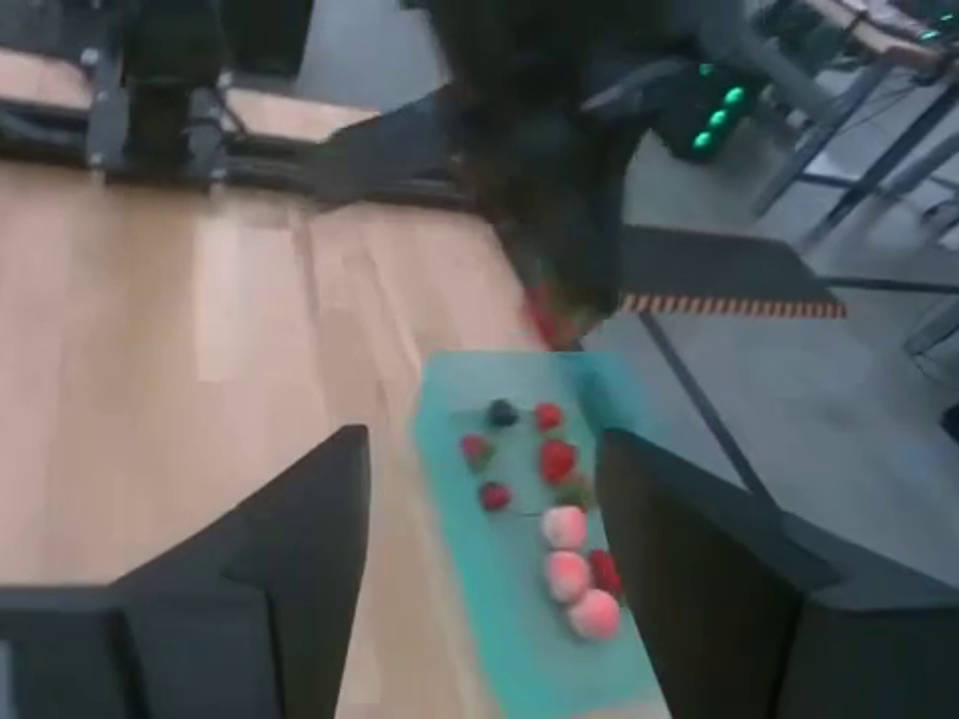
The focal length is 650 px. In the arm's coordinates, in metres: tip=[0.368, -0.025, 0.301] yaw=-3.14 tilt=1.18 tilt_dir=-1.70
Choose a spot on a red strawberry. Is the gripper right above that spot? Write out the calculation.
Red strawberry: pixel (560, 452)
Spot straight below the gripper: below the picture
Error right in the picture ≈ 0.201 m
Error up in the picture ≈ 0.254 m
Picture right, in the arm's axes = (cos(yaw), sin(yaw)) = (cos(-3.14), sin(-3.14)) = (-1.000, -0.002)
Picture up, in the arm's axes = (-sin(yaw), cos(yaw)) = (0.002, -1.000)
Move = error right * picture right + error up * picture up = 0.201 * (-1.000, -0.002) + 0.254 * (0.002, -1.000) = (-0.200, -0.254) m
Goal = tip + move = (0.368, -0.025) + (-0.200, -0.254) = (0.168, -0.279) m
Length of the move = sqrt((-0.200)^2 + (-0.254)^2) = 0.323 m
Lined up (within 0.02 m)? 0.323 >= 0.02, so no
